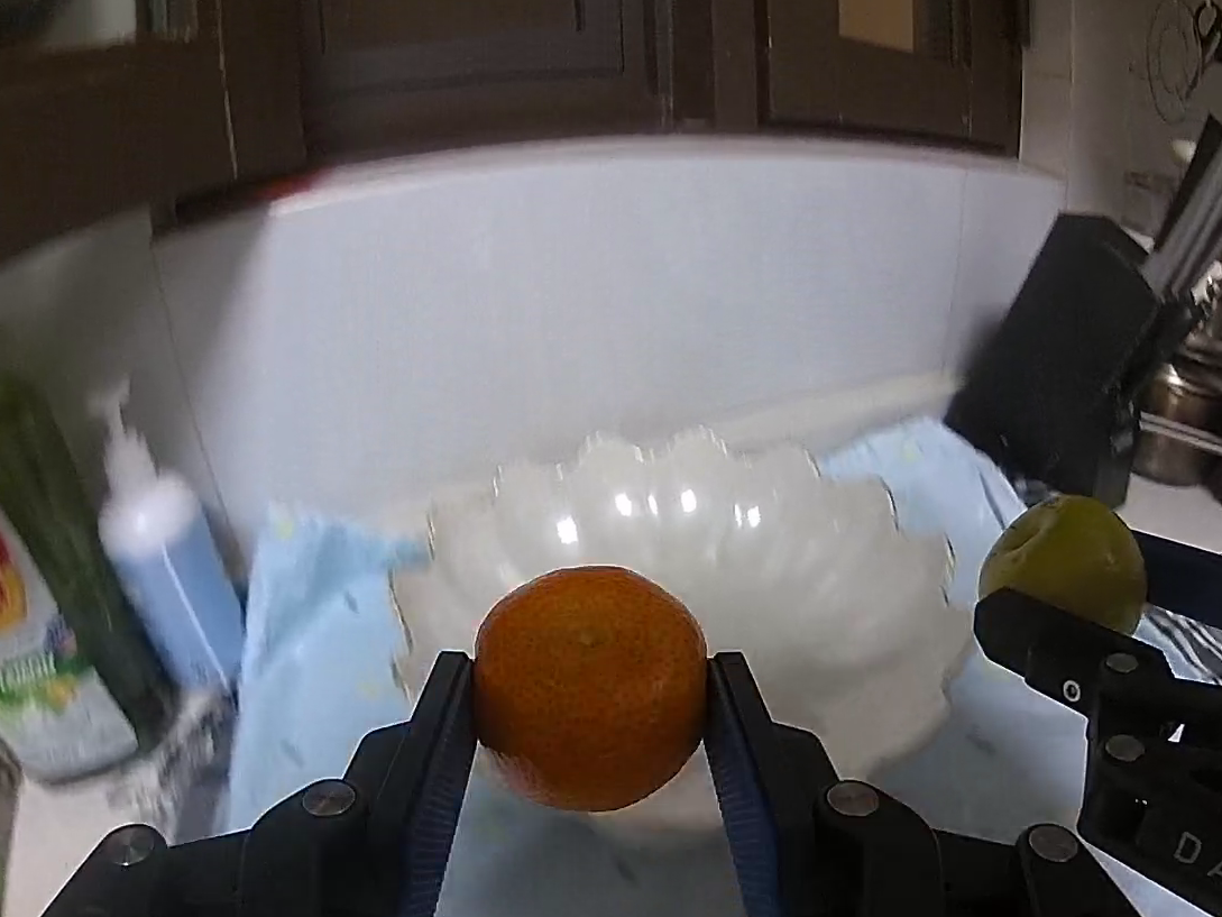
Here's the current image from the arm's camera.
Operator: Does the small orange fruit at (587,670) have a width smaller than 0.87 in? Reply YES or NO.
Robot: NO.
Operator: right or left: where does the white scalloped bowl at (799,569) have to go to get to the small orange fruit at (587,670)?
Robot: Left.
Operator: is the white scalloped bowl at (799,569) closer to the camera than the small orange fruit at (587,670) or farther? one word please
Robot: Farther.
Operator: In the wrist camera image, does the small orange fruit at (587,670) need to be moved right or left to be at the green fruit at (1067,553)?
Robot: Right.
